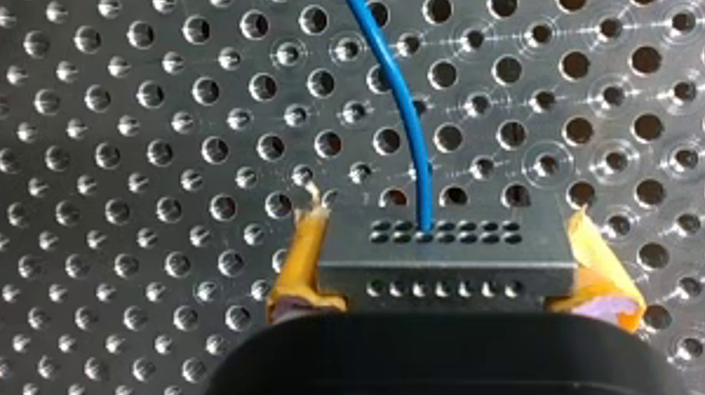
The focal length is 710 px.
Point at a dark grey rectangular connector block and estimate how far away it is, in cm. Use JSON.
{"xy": [492, 262], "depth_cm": 11.9}
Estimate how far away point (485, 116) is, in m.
0.220
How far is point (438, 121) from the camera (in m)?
0.222
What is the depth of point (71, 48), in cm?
24.1
